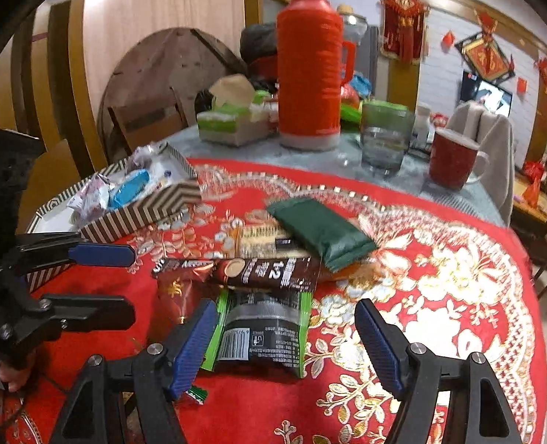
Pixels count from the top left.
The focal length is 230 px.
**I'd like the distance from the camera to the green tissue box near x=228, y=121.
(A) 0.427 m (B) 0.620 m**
A

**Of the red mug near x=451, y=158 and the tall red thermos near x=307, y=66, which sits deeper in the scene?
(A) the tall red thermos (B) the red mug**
A

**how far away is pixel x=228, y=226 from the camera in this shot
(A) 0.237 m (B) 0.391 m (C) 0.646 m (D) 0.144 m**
A

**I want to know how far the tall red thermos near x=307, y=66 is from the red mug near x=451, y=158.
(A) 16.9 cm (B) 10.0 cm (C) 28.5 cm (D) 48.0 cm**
C

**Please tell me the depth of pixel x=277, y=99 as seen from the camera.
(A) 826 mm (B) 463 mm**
B

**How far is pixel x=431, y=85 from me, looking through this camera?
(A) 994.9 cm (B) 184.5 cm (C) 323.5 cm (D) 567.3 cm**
B

